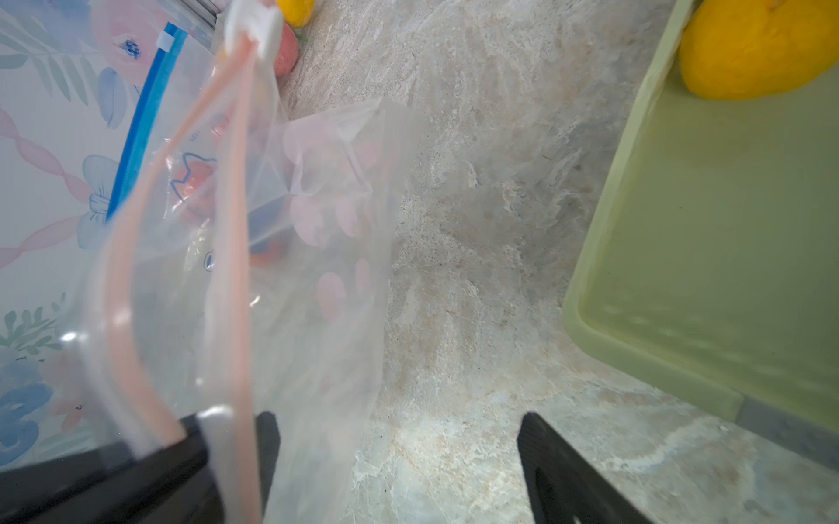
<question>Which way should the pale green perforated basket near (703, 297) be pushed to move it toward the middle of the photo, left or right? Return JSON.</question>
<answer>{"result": "left"}</answer>
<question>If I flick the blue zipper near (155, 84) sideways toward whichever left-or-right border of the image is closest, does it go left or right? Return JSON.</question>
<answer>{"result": "left"}</answer>
